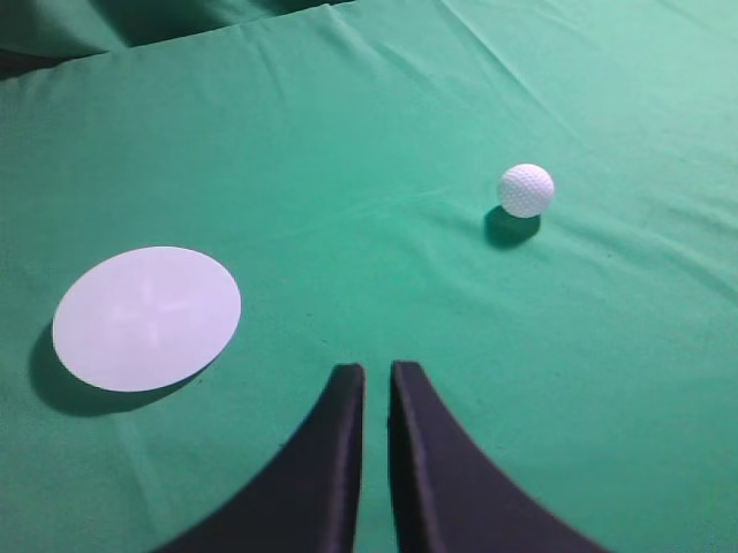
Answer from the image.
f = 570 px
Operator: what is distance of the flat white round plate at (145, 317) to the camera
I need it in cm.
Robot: 38.6 centimeters or so.
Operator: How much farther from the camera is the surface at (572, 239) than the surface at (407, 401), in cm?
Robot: Roughly 31.7 centimeters.
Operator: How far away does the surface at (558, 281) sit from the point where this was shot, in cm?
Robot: Its depth is about 39.1 centimeters.
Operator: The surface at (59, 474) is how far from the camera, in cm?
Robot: I'd say 32.5 centimeters.
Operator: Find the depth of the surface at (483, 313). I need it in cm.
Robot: About 37.8 centimeters.
